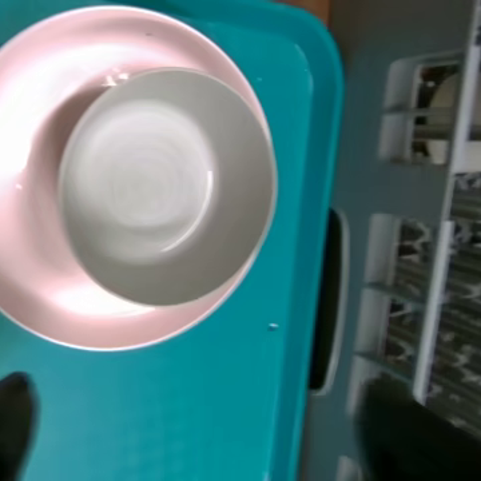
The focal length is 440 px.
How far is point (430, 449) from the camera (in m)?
0.07
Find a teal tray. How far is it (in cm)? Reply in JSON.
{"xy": [181, 409], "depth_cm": 31.4}
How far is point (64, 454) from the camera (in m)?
0.28
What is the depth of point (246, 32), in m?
0.27
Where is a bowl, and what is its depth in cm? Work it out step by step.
Pixel: (169, 182)
Opposite edges: (102, 96), (231, 277)
Apparent size = sqrt((231 - 102)^2 + (277 - 96)^2) = 222 px
Physical size: about 12.0 cm
Depth = focal length * physical size / apparent size = 440 * 12.0 / 222 = 23.8 cm
